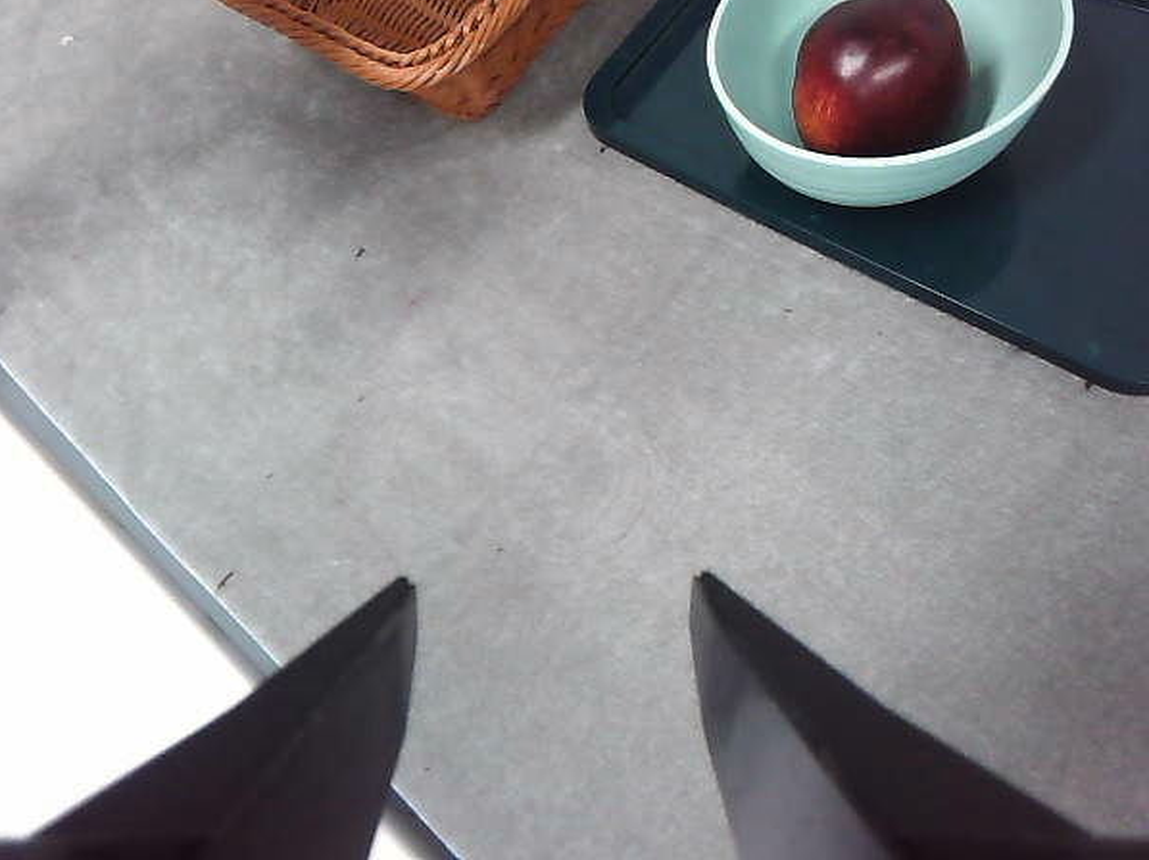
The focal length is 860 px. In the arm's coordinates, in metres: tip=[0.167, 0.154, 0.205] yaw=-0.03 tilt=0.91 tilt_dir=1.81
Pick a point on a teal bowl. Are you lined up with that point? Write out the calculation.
Teal bowl: pixel (890, 166)
Where the gripper would land, going straight down: (728, 754)
Error right in the picture ~ 0.075 m
Error up in the picture ~ 0.170 m
Picture right, in the arm's axes = (cos(yaw), sin(yaw)) = (cos(-0.03), sin(-0.03)) = (1.000, -0.030)
Picture up, in the arm's axes = (-sin(yaw), cos(yaw)) = (0.030, 1.000)
Move = error right * picture right + error up * picture up = 0.075 * (1.000, -0.030) + 0.170 * (0.030, 1.000) = (0.080, 0.168) m
New position = tip + move = (0.167, 0.154) + (0.080, 0.168) = (0.247, 0.322) m
Distance to move = sqrt(0.080**2 + 0.168**2) = 0.186 m
Lined up (within 0.02 m)? 0.186 >= 0.02, so no
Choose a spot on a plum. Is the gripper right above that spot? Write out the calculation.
Plum: pixel (882, 66)
Where the gripper would land, going straight down: (728, 754)
Error right in the picture ~ 0.080 m
Error up in the picture ~ 0.211 m
Picture right, in the arm's axes = (cos(yaw), sin(yaw)) = (cos(-0.03), sin(-0.03)) = (1.000, -0.030)
Picture up, in the arm's axes = (-sin(yaw), cos(yaw)) = (0.030, 1.000)
Move = error right * picture right + error up * picture up = 0.080 * (1.000, -0.030) + 0.211 * (0.030, 1.000) = (0.086, 0.209) m
New position = tip + move = (0.167, 0.154) + (0.086, 0.209) = (0.253, 0.363) m
Distance to move = sqrt(0.086**2 + 0.209**2) = 0.226 m
Lined up (within 0.02 m)? 0.226 >= 0.02, so no
